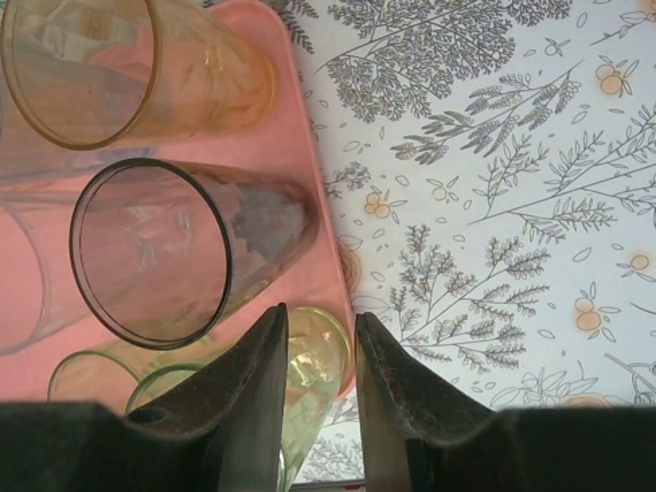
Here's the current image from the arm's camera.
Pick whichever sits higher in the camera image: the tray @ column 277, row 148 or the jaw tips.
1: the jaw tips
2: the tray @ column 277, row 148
2
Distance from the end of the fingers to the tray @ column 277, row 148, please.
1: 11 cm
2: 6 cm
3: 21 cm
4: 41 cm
3
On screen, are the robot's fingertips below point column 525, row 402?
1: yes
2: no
2
